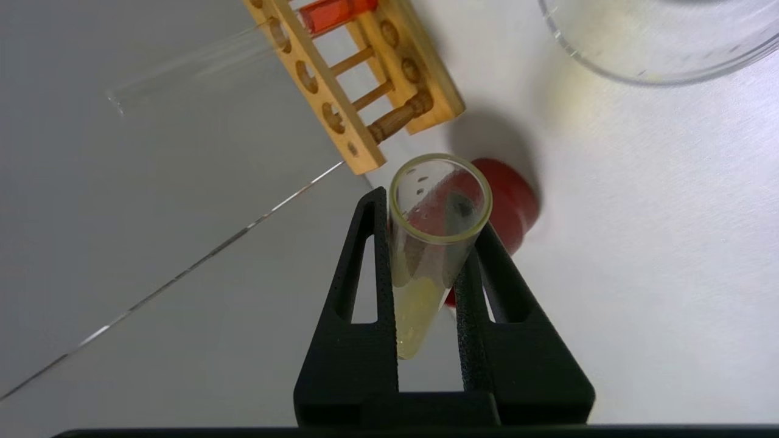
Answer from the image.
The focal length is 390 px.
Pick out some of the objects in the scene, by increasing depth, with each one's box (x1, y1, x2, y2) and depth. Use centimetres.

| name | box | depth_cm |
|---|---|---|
| clear glass bowl | [539, 0, 779, 85] | 17.6 |
| red round object | [445, 158, 540, 307] | 27.4 |
| wooden test tube rack | [244, 0, 465, 175] | 28.1 |

